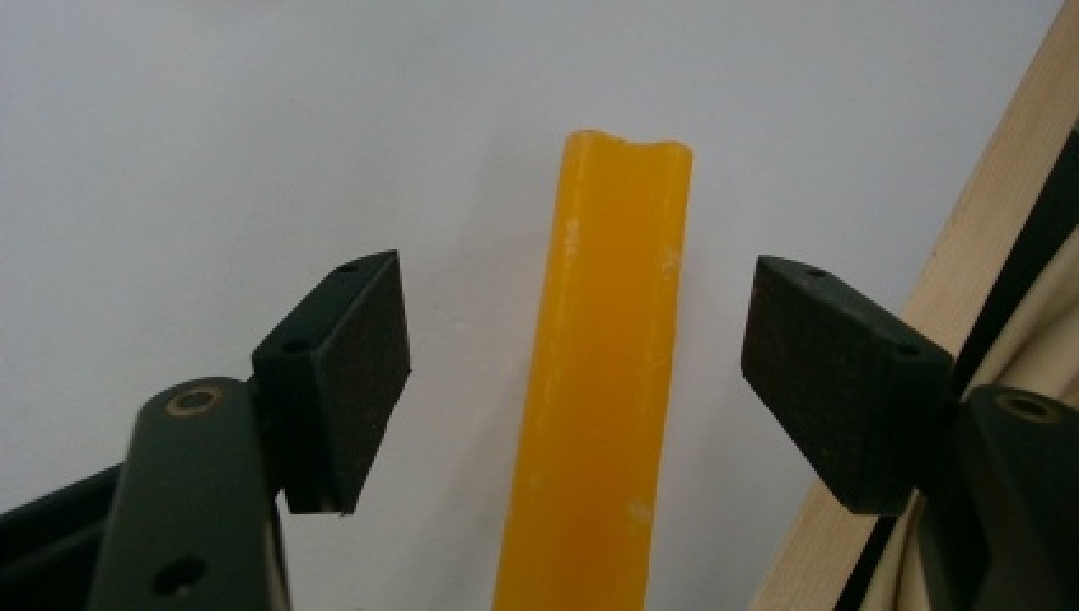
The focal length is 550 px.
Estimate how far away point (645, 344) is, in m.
0.117
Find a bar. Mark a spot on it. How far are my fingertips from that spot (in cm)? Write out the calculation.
Where the fingertips would meet: pixel (564, 281), depth ≈ 10.8 cm
Bar: pixel (612, 383), depth ≈ 11.5 cm
Forward = object depth - fingertip depth = 11.5 - 10.8 = 0.7 cm
Right of the fingertips ≈ 1.0 cm
Down from the fingertips ≈ 2.1 cm
Straight-line distance = √(forward² + right² + down²) = √(0.7² + 1.0² + 2.1²) = 2.4 cm
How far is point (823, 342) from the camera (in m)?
0.086
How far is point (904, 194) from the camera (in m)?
0.193
